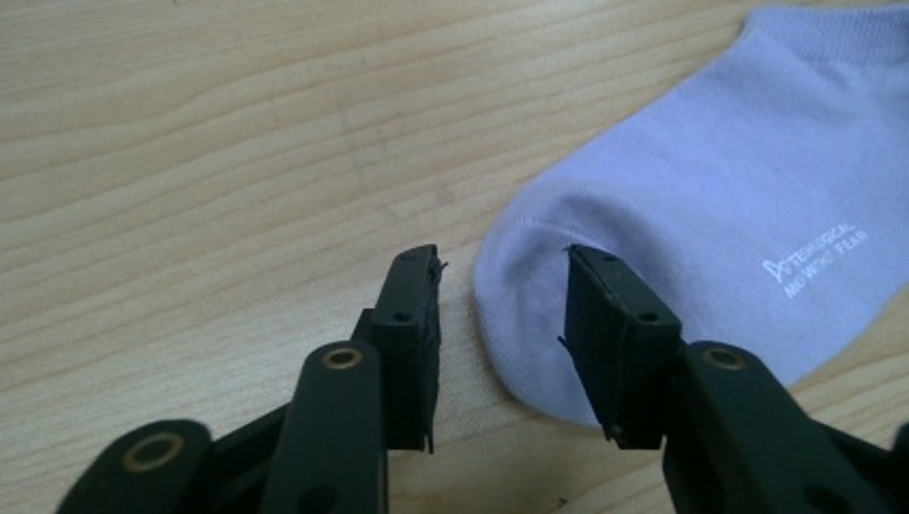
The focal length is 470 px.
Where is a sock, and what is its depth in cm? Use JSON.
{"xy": [740, 187], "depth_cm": 13.4}
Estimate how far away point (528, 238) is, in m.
0.10
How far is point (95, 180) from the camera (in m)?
0.13
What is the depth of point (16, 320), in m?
0.11
